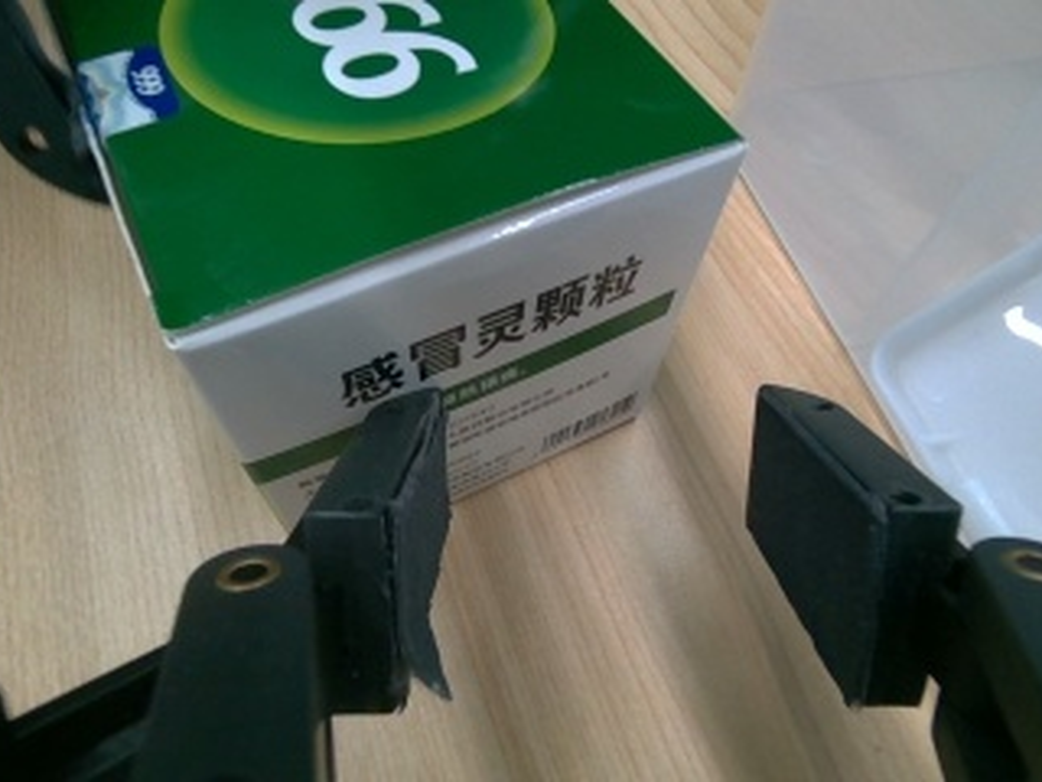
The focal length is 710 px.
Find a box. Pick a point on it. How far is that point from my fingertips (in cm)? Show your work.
Where the fingertips would meet: pixel (598, 431), depth ≈ 11.2 cm
Box: pixel (421, 177), depth ≈ 7.1 cm
Forward = object depth - fingertip depth = 7.1 - 11.2 = -4.1 cm
Right of the fingertips ≈ -2.1 cm
Down from the fingertips ≈ -2.8 cm
Total distance = sqrt(forward^2 + right^2 + down^2) = sqrt((-4.1)^2 + (-2.1)^2 + (-2.8)^2) = 5.4 cm
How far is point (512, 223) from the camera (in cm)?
7.1
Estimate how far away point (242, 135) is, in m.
0.072
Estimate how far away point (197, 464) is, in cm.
14.6
